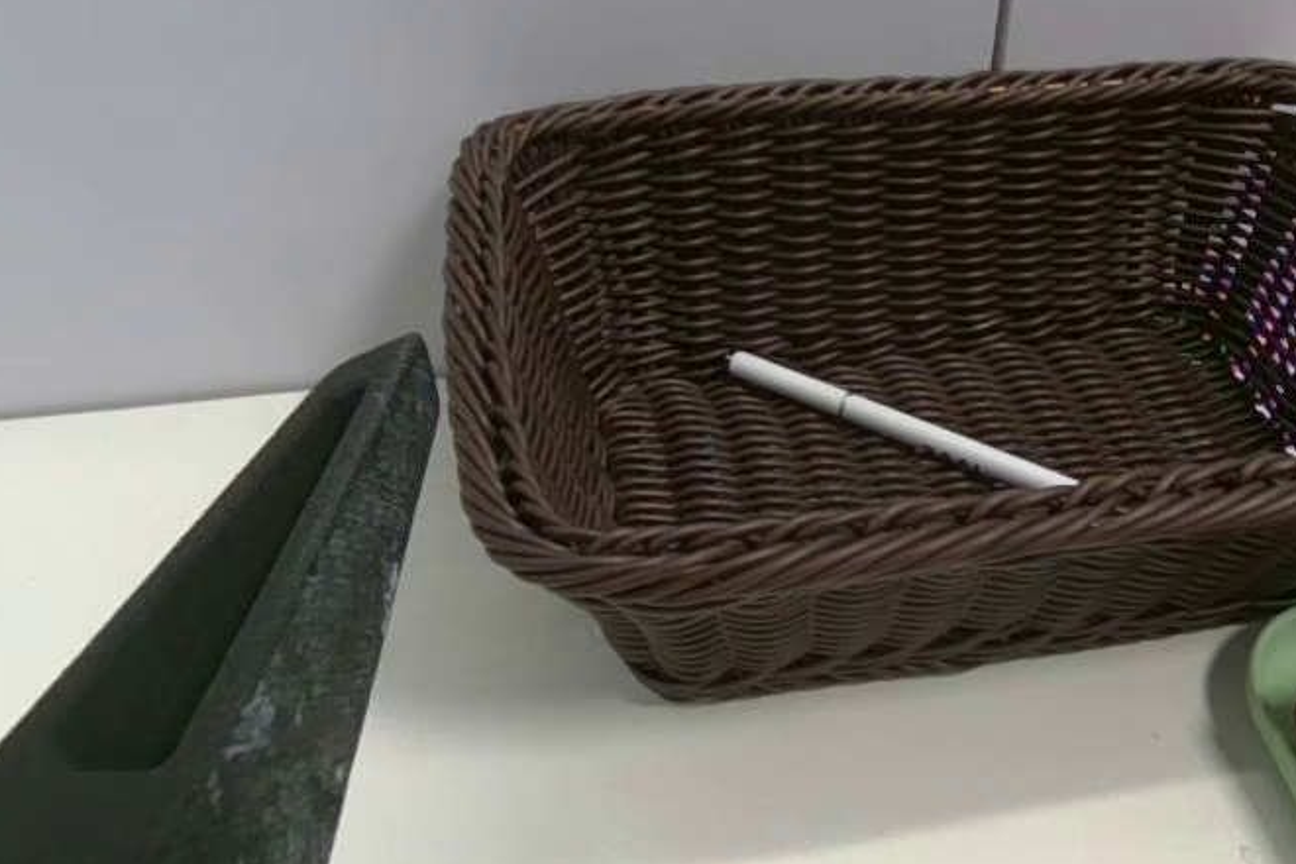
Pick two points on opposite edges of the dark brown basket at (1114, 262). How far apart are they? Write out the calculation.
Actual size ≈ 19.1 cm
Opposite edges: (998, 73), (1069, 648)
Size in the image = √((1069 − 998)² + (648 − 73)²) = 579 px
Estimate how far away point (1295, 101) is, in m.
0.432
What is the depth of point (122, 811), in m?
0.068
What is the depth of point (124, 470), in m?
0.433
